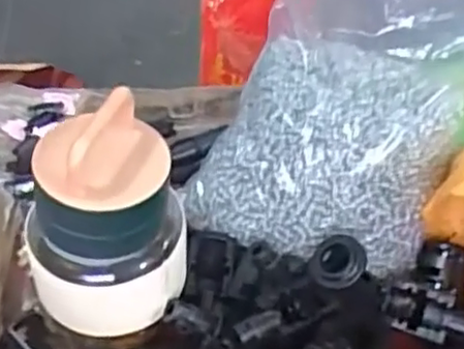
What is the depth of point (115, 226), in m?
0.295
